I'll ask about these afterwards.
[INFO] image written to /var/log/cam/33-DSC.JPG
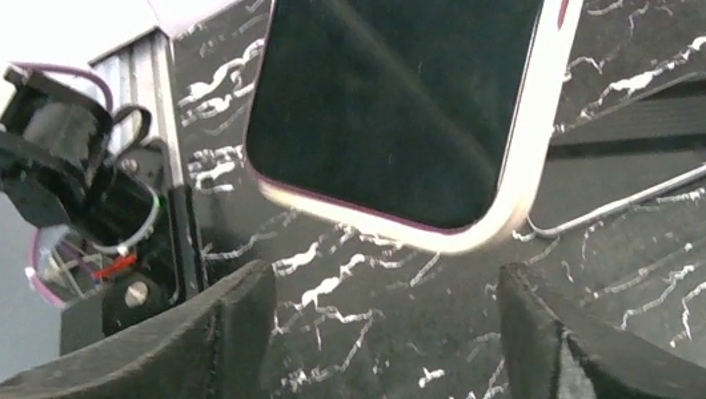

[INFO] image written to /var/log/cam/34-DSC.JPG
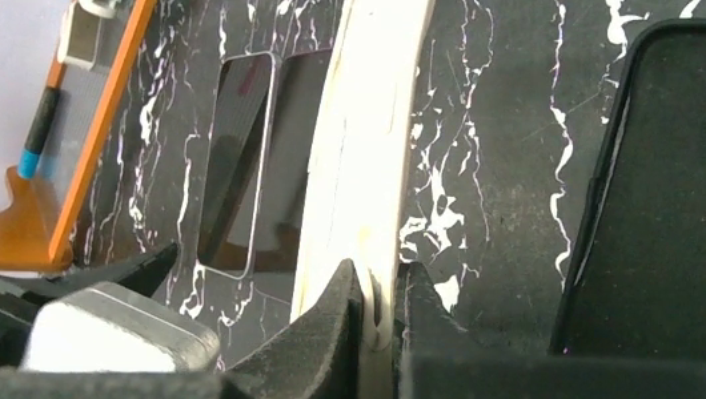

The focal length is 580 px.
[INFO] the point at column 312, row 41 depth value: 36 cm
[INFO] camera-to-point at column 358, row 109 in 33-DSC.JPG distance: 12 cm
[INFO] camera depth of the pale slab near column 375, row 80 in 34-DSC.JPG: 13 cm
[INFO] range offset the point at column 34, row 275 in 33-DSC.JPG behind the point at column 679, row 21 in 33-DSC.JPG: 14 cm
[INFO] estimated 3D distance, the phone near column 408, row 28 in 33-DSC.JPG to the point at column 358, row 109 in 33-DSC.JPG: 2 cm
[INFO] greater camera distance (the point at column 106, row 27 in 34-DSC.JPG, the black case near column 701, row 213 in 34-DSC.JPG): the point at column 106, row 27 in 34-DSC.JPG
